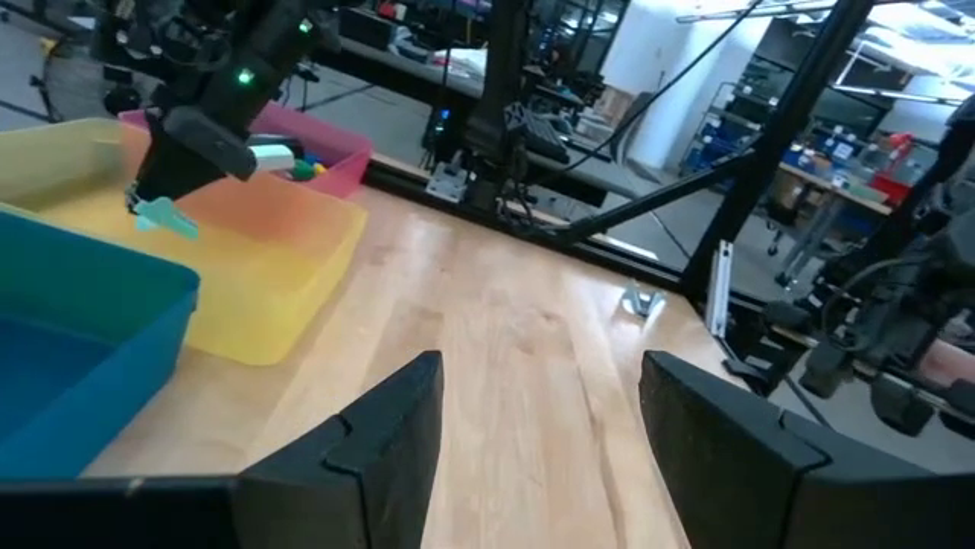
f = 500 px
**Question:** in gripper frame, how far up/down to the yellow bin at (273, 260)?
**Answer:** Down 8.4cm

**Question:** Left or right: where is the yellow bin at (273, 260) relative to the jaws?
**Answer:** Left

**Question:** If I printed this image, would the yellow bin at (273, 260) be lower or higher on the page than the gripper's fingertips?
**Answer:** Higher

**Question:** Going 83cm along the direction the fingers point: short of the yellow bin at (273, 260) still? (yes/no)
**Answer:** No

